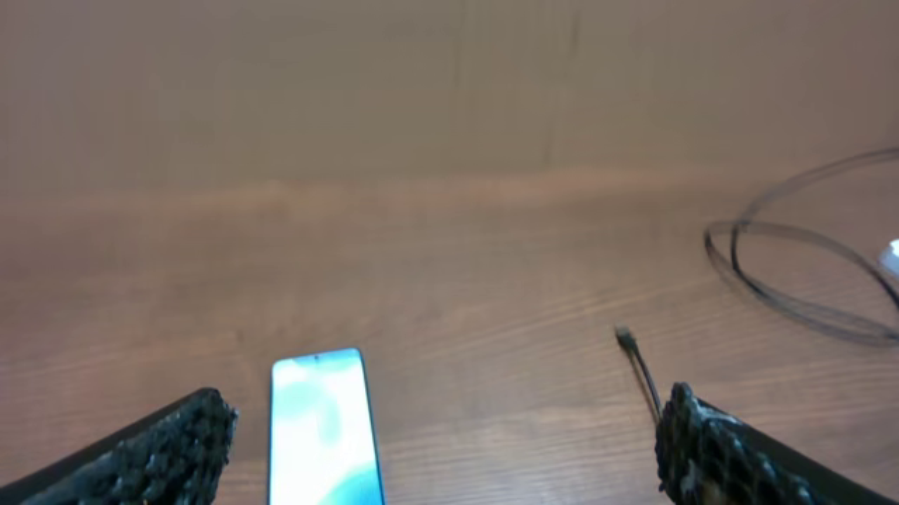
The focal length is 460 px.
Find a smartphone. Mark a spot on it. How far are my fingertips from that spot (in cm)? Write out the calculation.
Where the fingertips would meet: at (446, 415), depth ≈ 9.5 cm
Smartphone: at (323, 458), depth ≈ 32.2 cm
Ahead = object depth - fingertip depth = 32.2 - 9.5 = 22.7 cm
Right of the fingertips ≈ -8.9 cm
Down from the fingertips ≈ 11.1 cm
Straight-line distance = sqrt(ahead^2 + right^2 + down^2) = sqrt(22.7^2 + (-8.9)^2 + 11.1^2) = 26.8 cm
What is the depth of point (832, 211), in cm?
63.1
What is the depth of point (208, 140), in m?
0.55
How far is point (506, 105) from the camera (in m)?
0.60
